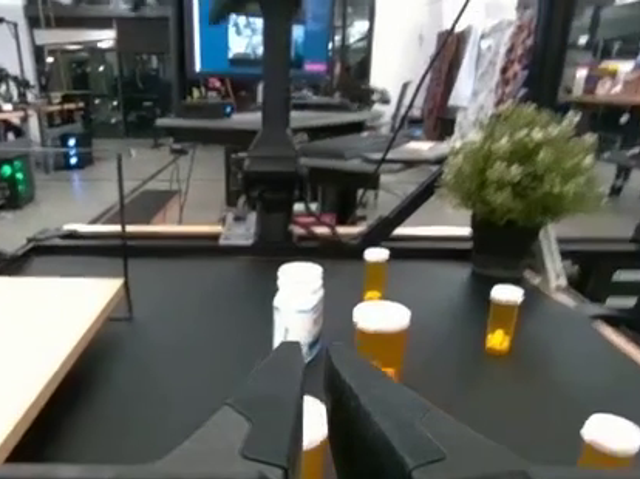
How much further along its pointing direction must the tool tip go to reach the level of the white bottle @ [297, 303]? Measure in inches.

12.3 in

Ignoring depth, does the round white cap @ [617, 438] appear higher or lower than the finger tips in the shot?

lower

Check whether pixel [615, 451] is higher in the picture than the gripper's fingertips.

no

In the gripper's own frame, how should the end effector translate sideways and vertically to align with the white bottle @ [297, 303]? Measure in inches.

0.8 in to the right, 4.4 in down

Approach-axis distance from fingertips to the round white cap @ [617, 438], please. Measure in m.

0.129 m

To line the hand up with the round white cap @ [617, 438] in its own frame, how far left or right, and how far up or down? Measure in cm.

18.2 cm to the right, 11.6 cm down

